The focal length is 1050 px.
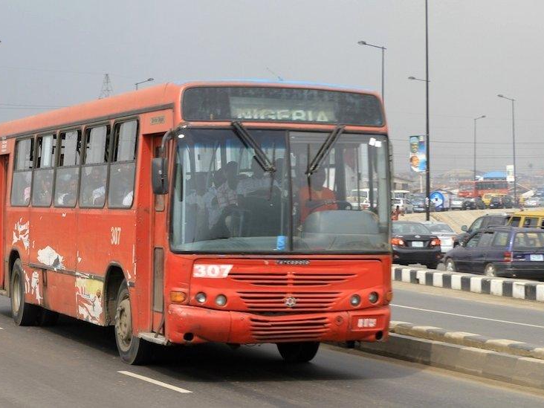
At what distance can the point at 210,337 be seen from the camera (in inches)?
394

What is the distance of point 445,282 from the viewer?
2639cm

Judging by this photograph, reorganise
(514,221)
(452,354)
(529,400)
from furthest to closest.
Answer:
1. (514,221)
2. (452,354)
3. (529,400)

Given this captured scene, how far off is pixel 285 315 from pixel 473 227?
28185 mm

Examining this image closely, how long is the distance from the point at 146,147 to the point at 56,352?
321 centimetres

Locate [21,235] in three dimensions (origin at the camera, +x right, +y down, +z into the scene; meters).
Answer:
(-3.85, 0.49, 16.17)

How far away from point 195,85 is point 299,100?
1083 millimetres

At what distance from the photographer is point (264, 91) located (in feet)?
34.8

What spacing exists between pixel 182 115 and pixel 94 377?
2868mm

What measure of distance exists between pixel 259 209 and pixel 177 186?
84cm

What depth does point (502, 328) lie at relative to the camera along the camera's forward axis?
651 inches

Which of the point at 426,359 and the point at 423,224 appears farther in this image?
the point at 423,224

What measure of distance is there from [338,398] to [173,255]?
211 cm

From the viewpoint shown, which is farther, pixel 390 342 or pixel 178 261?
pixel 390 342

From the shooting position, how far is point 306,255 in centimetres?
1014

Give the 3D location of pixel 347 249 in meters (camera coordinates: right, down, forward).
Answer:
(0.75, 0.45, 10.37)

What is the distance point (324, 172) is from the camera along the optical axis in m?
10.4

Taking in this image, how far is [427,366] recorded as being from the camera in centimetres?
1200

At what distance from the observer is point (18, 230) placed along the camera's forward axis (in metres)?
16.4

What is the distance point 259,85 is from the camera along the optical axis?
34.9 feet

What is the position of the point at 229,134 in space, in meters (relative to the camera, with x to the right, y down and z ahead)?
(-0.42, -0.69, 10.33)

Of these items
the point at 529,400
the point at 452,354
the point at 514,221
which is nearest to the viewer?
the point at 529,400

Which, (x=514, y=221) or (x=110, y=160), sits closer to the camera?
(x=110, y=160)
